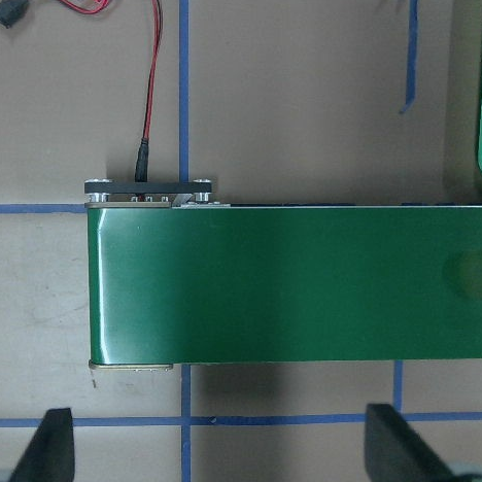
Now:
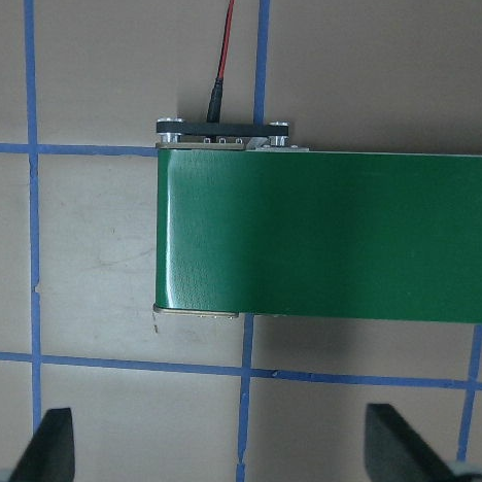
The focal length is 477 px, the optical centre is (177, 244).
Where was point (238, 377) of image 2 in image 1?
[178, 427]
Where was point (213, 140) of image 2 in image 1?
[141, 198]
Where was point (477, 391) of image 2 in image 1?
hidden
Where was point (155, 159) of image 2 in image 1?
[85, 216]
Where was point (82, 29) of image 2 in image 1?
[10, 93]
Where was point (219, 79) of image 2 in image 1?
[145, 140]
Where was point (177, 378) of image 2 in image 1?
[118, 432]
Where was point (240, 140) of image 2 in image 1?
[166, 197]
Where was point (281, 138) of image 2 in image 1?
[205, 194]
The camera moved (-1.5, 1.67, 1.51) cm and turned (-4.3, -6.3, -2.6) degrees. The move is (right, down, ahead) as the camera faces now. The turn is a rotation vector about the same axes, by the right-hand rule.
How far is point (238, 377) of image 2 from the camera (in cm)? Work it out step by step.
Same point in image 1: (178, 427)
Lens distortion: small
Without the rotation = (178, 427) rotated by (4.3, 6.3, 2.6) degrees = (223, 389)
Shift in x = 223 - 238 = -15 px
Pixels from centre = 223 - 177 = 46 px
Depth = (focal length * move right - pixels from centre * move ahead) / shift = (477 * (-1.5) - 46 * 1.51) / (-15) = (-715.5 - 69.46) / (-15) = -784.96 / (-15) = 52.3 cm
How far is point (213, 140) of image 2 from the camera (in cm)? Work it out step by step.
Same point in image 1: (141, 198)
Lens distortion: small
Without the rotation = (141, 198) rotated by (4.3, 6.3, 2.6) degrees = (196, 161)
Shift in y = 161 - 140 = 21 px
Pixels from centre = 161 - 244 = -83 px
Depth = (focal length * move down - pixels from centre * move ahead) / shift = (477 * 1.67 - (-83) * 1.51) / 21 = (796.59 - (-125.33)) / 21 = 921.92 / 21 = 43.9 cm
